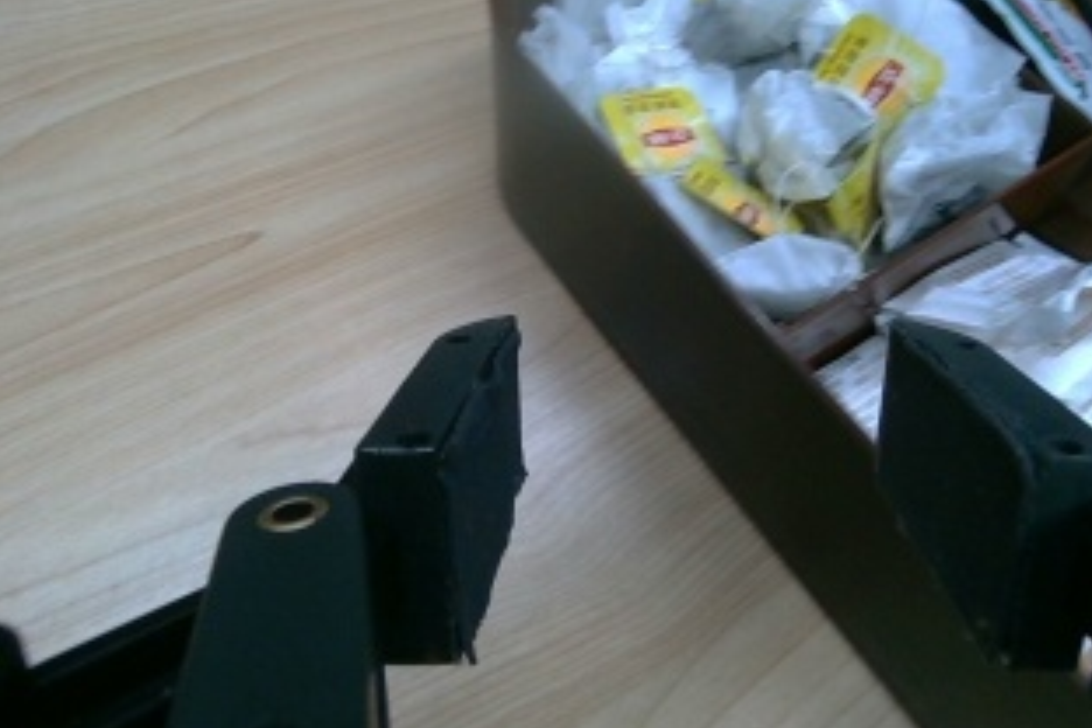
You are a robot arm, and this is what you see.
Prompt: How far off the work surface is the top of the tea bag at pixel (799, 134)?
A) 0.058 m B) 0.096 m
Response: A

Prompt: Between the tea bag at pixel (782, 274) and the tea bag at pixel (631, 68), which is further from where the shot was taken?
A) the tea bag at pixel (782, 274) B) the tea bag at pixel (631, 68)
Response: B

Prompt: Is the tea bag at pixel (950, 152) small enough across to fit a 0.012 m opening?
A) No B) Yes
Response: A

